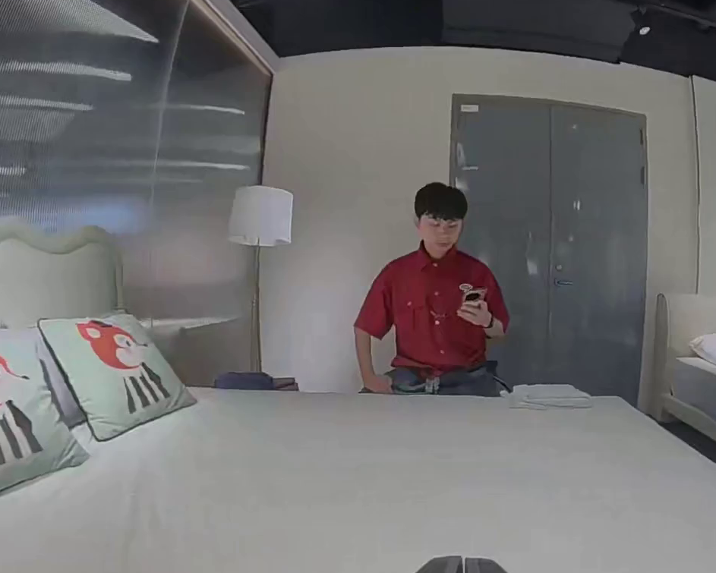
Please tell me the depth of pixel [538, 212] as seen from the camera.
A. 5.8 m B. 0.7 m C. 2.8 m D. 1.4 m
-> C
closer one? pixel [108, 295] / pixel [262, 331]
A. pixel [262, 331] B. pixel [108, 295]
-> B
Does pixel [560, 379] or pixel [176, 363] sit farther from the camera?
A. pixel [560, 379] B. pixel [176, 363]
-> A
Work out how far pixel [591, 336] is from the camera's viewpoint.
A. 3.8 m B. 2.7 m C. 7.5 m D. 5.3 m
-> B
